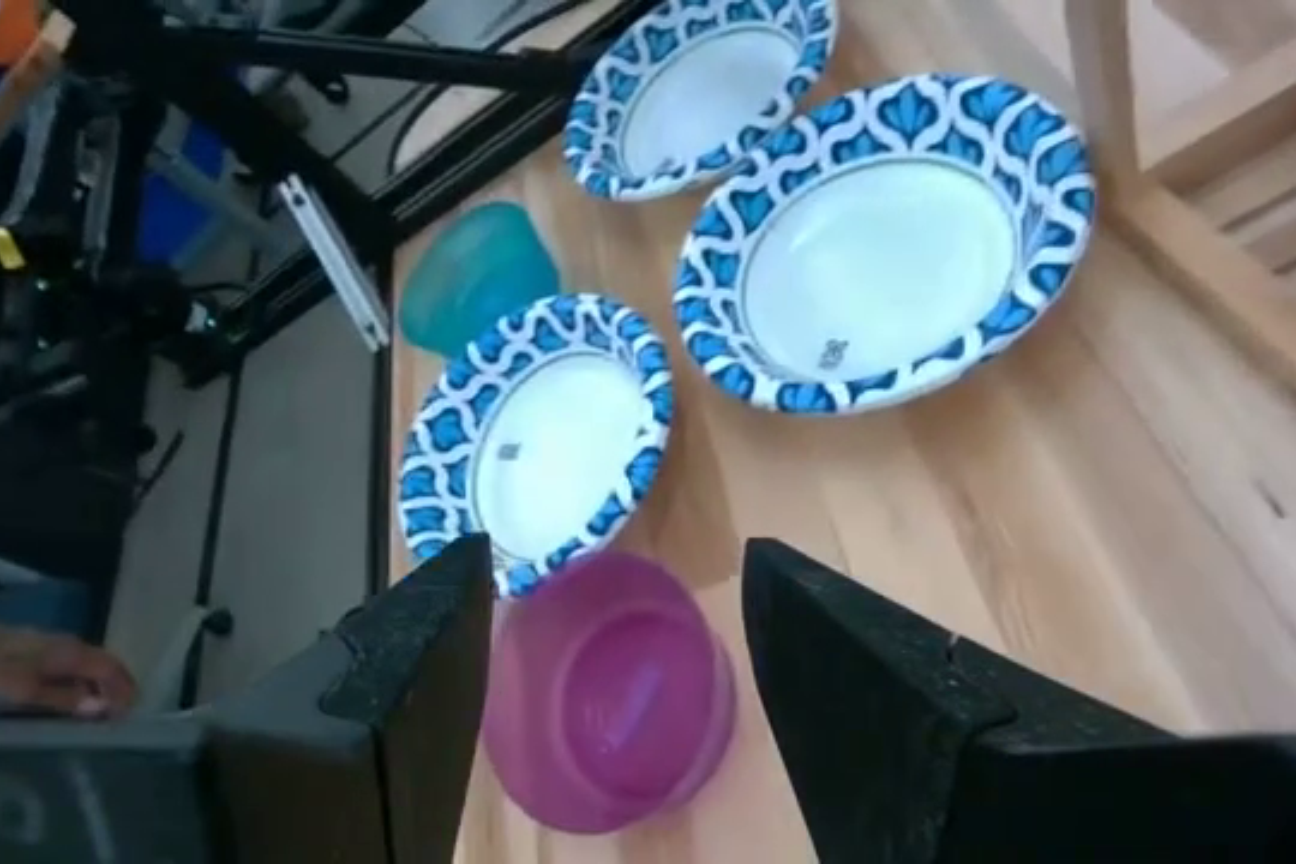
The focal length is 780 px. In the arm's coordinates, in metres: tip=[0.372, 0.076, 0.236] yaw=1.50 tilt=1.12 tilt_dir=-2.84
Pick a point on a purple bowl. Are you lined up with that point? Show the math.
Purple bowl: pixel (610, 706)
Where the gripper would land, going straight down: (1005, 829)
Gap right in the image ≈ -0.147 m
Gap up in the image ≈ 0.066 m
Image right, in the arm's axes = (cos(yaw), sin(yaw)) = (cos(1.50), sin(1.50)) = (0.071, 0.997)
Image up, in the arm's axes = (-sin(yaw), cos(yaw)) = (-0.997, 0.071)
Move = gap right × image right + gap up × image up = -0.147 × (0.071, 0.997) + 0.066 × (-0.997, 0.071) = (-0.076, -0.142) m
Goal = tip + move = (0.372, 0.076) + (-0.076, -0.142) = (0.296, -0.066) m
Length of the move = √((-0.076)² + (-0.142)²) = 0.161 m
Lined up (within 0.02 m)? 0.161 ≥ 0.02, so no
